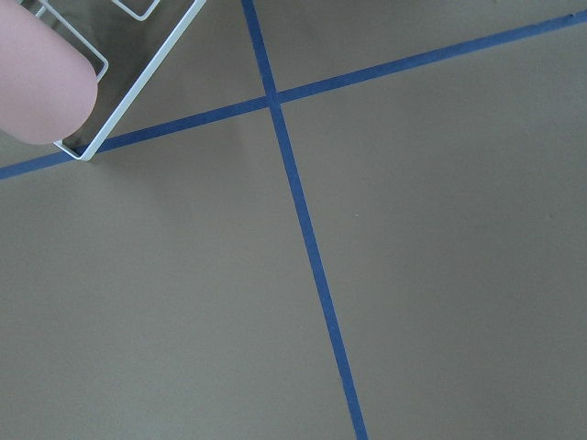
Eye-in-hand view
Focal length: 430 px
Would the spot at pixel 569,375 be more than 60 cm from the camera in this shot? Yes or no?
no

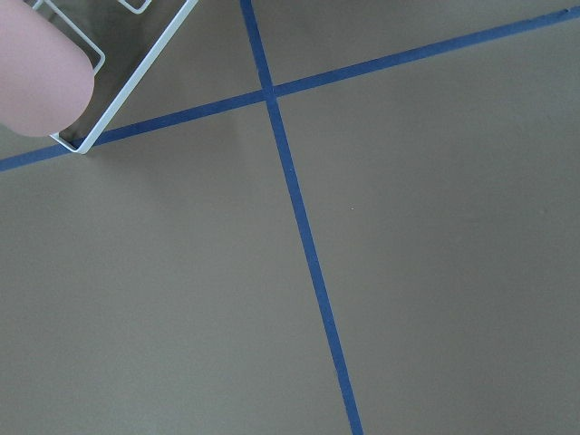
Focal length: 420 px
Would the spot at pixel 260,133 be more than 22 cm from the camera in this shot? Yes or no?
yes

